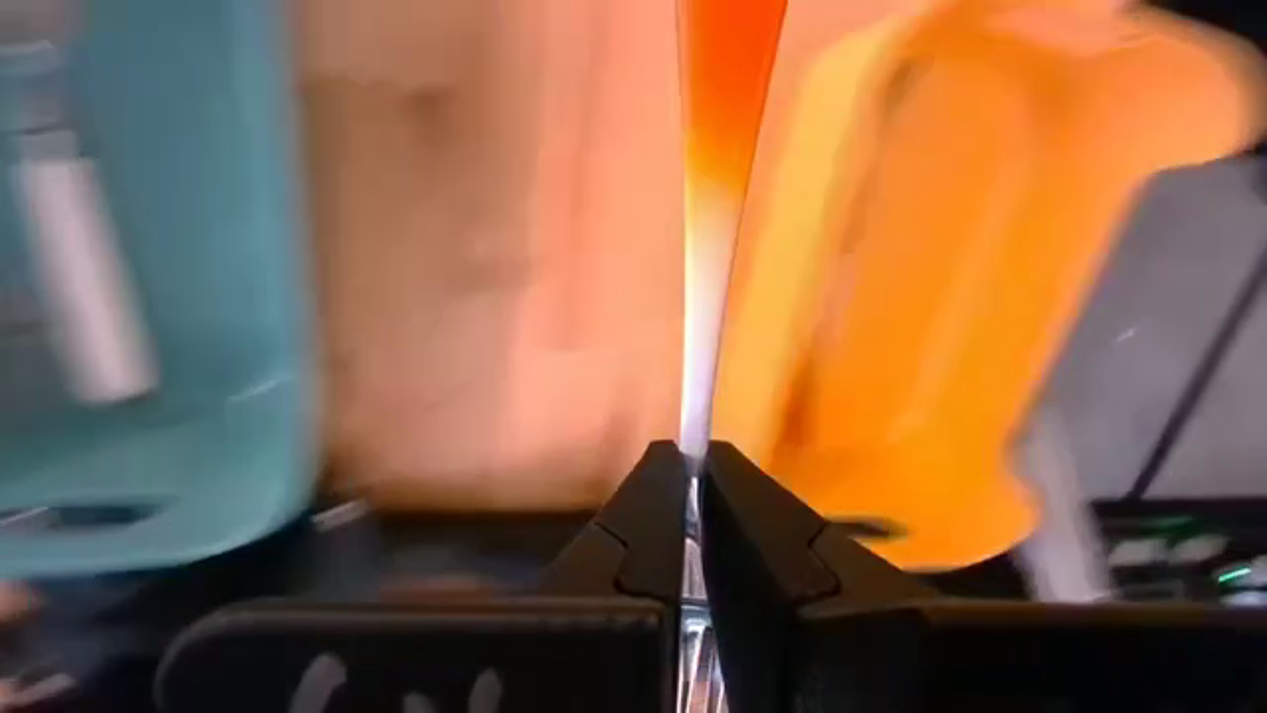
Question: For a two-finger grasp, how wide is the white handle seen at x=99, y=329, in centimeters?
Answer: Approx. 2.6 centimeters

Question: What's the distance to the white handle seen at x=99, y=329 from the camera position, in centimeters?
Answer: Approx. 22.0 centimeters

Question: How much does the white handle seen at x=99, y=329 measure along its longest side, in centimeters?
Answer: Approx. 8.4 centimeters

